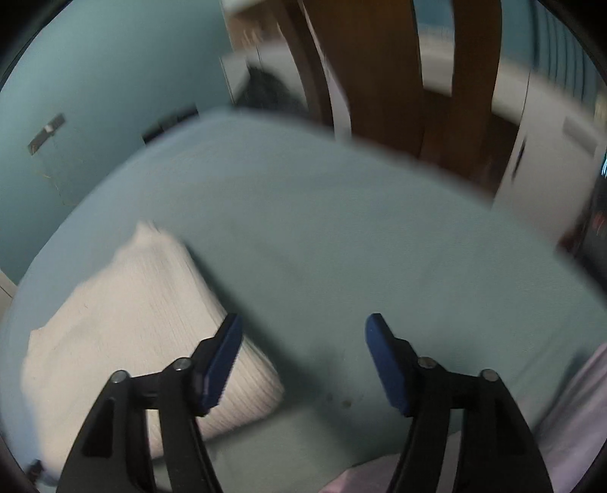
From the viewpoint of this photo, the point at (378,226) is 23 cm away.
Between the point at (466,295) and the point at (226,85), the one that comes first in depth is the point at (466,295).
Along the optical axis, the point at (147,102) is offset behind the point at (447,279) by 89 cm.
Looking at the point at (242,217) and the point at (327,288), the camera sits closer to the point at (327,288).
distance from the point at (242,217) to the point at (447,279) is roughly 24 cm
